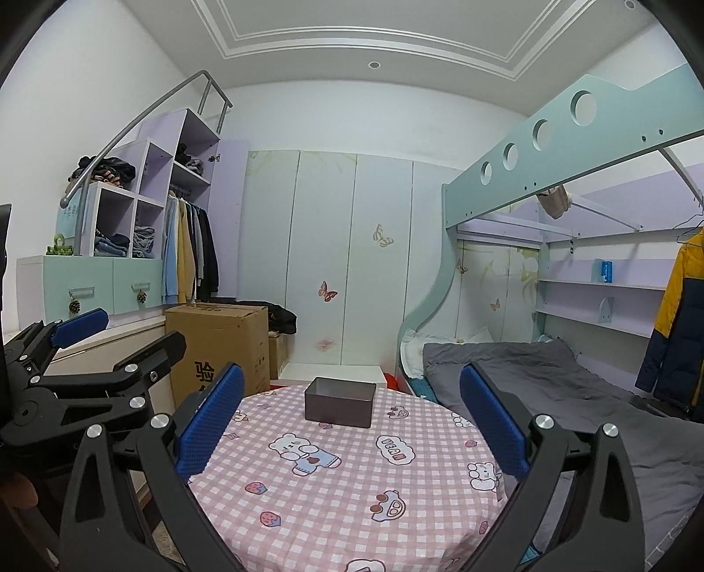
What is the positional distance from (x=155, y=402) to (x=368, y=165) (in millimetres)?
1896

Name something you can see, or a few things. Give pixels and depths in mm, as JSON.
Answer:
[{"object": "box", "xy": [340, 407], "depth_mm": 516}, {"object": "table", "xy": [352, 506], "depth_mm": 285}]

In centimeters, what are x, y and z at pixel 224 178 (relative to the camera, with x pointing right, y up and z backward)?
(-87.5, 75.0, -162.2)

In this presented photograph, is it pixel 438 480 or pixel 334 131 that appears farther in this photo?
pixel 334 131

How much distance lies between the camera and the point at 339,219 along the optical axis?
1754 mm

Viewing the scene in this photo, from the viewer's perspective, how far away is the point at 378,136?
1.75m

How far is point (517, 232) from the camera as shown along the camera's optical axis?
1.74 meters

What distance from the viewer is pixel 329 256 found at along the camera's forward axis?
1.76 metres

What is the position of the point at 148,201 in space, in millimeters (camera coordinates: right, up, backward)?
(-968, 410, -990)

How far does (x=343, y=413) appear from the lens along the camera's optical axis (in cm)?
51.5

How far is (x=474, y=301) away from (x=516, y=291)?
1.250ft

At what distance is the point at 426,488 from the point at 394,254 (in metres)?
1.56

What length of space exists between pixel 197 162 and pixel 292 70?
3.382 feet

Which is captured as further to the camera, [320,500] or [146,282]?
[146,282]

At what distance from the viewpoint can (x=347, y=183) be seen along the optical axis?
1.75m

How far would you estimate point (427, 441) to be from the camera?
1.488ft

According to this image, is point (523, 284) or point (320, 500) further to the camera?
point (523, 284)

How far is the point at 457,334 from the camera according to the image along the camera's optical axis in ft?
5.92
